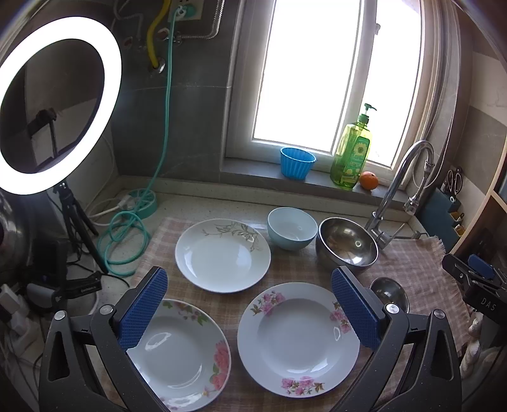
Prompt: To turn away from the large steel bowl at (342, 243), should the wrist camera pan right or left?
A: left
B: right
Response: A

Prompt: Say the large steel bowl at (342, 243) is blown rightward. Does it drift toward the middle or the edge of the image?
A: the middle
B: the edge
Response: B

